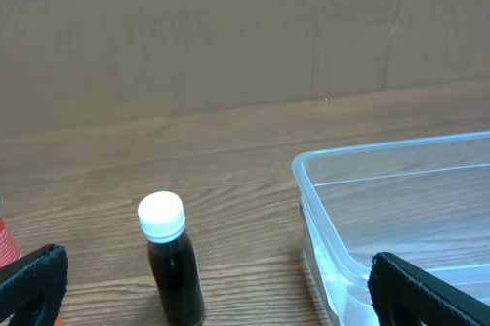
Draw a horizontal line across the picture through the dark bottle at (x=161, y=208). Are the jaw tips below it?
Yes.
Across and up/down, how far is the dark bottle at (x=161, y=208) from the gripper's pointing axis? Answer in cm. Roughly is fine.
Left: 4 cm, down: 5 cm.
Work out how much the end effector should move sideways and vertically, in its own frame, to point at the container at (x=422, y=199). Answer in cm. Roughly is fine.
Right: 19 cm, down: 10 cm.
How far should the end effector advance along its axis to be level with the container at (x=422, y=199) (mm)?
Around 176 mm.
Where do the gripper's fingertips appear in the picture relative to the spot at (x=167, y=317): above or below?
Above.
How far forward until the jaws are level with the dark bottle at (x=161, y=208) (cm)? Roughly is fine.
Around 10 cm.
